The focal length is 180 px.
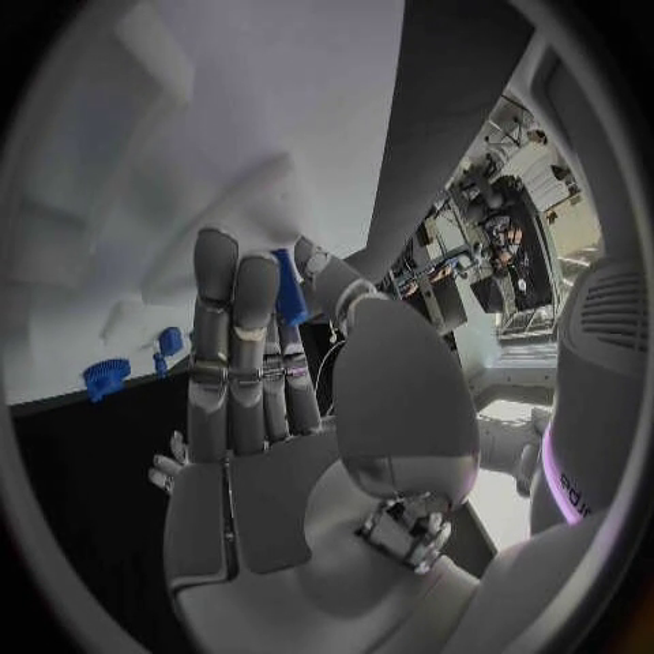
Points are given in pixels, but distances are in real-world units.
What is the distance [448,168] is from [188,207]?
0.650 ft

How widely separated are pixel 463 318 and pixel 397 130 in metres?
1.37

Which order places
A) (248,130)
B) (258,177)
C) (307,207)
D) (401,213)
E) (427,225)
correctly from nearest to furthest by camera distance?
(248,130)
(258,177)
(307,207)
(401,213)
(427,225)

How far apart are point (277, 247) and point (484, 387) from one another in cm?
411.9

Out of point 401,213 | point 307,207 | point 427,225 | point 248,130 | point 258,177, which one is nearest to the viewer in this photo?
point 248,130

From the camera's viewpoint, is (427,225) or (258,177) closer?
(258,177)

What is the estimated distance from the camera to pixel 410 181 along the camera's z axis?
0.419 ft

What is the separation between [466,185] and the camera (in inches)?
61.30

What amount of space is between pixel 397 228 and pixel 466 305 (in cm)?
350.5

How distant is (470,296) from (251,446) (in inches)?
147.33

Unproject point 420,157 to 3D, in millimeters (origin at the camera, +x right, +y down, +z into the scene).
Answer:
(72, -99, 101)

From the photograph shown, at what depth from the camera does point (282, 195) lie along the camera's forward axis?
88 millimetres

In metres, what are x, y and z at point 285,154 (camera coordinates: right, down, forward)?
(-0.016, -0.060, 0.066)

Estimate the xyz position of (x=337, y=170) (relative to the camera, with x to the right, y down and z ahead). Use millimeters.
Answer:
(9, -69, 88)

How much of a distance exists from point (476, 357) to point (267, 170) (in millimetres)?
3921

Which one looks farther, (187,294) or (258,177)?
(187,294)

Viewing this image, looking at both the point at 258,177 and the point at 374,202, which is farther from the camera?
the point at 374,202

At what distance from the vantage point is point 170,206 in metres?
0.06

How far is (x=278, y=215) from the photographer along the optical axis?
0.10 meters

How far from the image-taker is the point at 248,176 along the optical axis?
0.07 m

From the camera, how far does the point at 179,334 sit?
5.42 inches

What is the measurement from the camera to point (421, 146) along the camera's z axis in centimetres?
9.1

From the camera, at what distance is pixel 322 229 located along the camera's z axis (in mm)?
141
